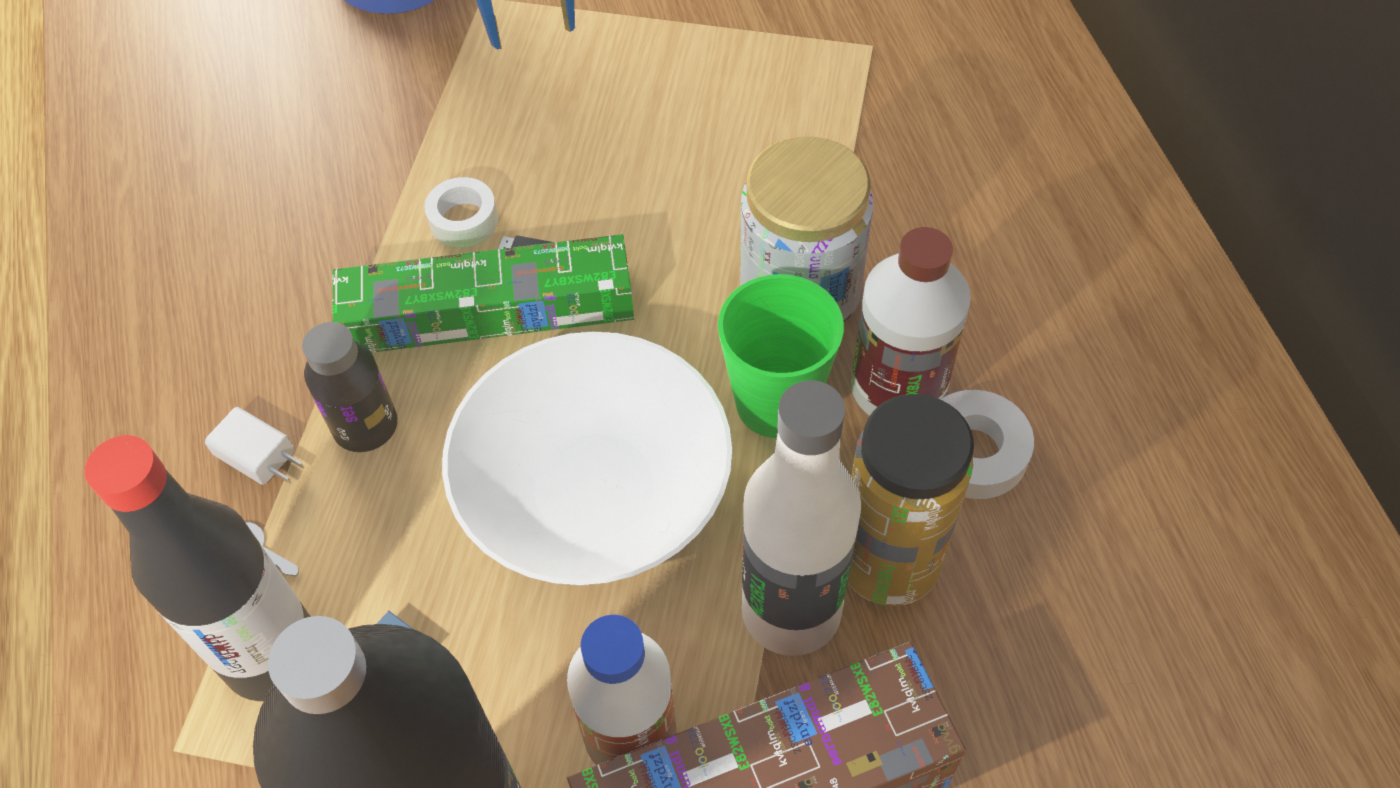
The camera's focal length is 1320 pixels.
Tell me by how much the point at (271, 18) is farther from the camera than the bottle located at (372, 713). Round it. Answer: around 60 cm
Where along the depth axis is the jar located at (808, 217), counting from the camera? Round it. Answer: around 81 cm
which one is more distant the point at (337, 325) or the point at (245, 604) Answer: the point at (337, 325)
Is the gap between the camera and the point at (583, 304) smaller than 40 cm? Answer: nope
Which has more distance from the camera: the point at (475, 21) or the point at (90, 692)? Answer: the point at (475, 21)
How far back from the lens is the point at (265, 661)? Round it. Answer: around 73 cm
